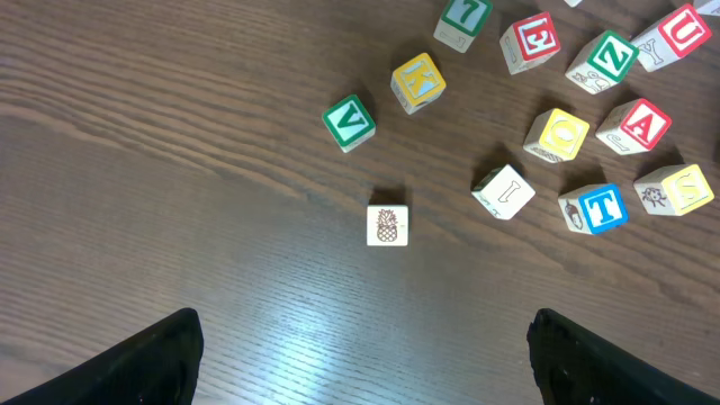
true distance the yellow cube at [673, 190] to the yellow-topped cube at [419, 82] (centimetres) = 20
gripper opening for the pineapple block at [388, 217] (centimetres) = 3
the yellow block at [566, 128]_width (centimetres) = 3
